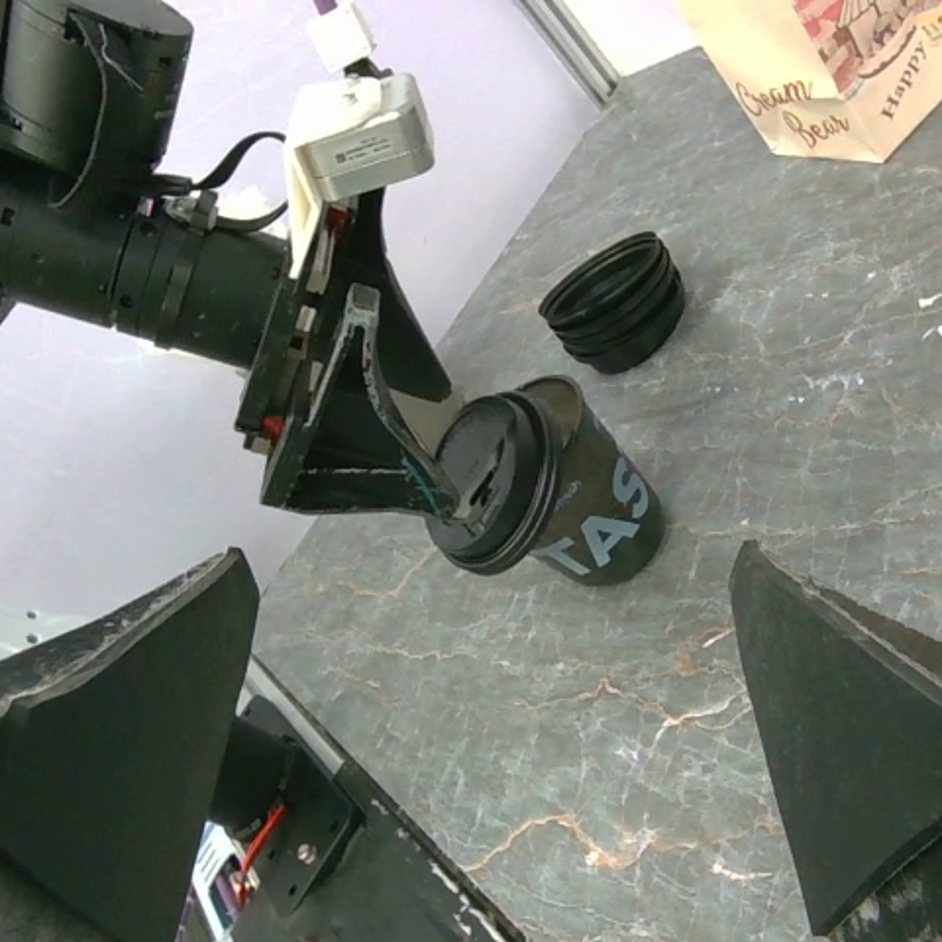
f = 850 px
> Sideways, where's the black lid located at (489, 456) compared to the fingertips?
0.3 centimetres left.
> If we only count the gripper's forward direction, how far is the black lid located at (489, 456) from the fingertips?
17.0 centimetres.
